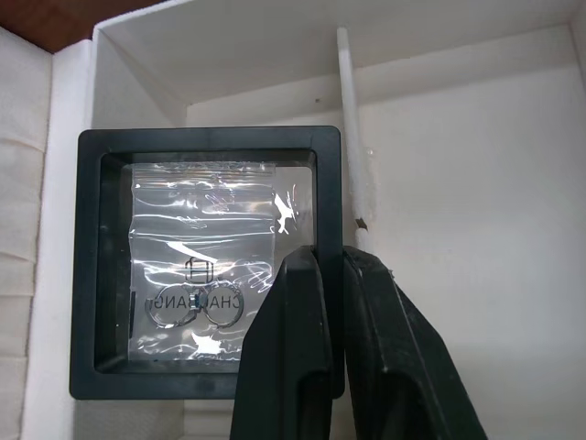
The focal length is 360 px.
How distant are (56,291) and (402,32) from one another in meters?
0.147

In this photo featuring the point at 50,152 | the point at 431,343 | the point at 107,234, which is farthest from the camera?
the point at 50,152

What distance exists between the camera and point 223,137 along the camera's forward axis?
9.7 cm

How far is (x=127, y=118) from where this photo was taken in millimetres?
133

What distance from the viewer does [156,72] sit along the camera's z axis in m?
0.147

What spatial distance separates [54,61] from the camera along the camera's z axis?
13.8 centimetres

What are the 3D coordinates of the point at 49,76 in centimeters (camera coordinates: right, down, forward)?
(-9.3, -5.4, 13.7)

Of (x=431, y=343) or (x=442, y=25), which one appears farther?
(x=442, y=25)

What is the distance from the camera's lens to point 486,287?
0.413 ft

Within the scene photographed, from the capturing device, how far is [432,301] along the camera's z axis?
130 mm

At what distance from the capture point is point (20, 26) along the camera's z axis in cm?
12.5

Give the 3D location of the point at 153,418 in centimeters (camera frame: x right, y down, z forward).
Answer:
(-4.8, 6.8, 12.2)

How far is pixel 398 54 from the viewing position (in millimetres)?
140

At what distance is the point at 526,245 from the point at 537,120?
0.047 metres

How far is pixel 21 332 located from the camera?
0.109 meters

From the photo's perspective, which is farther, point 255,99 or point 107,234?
point 255,99

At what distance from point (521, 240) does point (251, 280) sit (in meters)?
0.095

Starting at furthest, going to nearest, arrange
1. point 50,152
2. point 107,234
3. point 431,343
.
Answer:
point 50,152, point 107,234, point 431,343

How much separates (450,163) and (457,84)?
3.2 cm

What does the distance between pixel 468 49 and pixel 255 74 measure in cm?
8.5

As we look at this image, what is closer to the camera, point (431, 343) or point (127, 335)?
point (431, 343)

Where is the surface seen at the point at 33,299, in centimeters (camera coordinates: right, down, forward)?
(-8.2, 2.6, 11.3)
